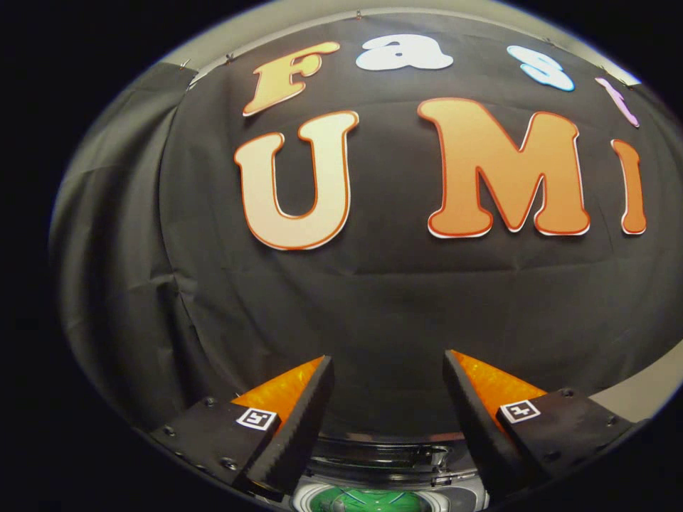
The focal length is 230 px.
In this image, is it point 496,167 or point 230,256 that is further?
point 230,256

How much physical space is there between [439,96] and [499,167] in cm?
19.5

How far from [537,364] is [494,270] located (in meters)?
0.330

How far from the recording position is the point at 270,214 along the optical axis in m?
0.455

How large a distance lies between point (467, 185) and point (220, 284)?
0.621 m

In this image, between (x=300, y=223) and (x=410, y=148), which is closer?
(x=410, y=148)

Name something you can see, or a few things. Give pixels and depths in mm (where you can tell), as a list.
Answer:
- black cloth wall (387, 299): 405 mm
- washing machine (380, 472)

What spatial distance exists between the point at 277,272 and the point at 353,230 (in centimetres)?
19.8

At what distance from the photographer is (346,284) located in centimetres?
42.4

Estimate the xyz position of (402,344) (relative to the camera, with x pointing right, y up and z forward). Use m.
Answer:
(0.116, -0.206, 0.418)

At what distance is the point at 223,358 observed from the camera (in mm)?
604

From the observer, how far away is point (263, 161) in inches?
17.53

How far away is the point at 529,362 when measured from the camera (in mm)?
333

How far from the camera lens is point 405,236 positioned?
371 mm

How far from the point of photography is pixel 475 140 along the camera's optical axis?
0.959 feet

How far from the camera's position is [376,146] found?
0.357 meters

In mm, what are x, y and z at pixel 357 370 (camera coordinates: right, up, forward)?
(25, -306, 472)
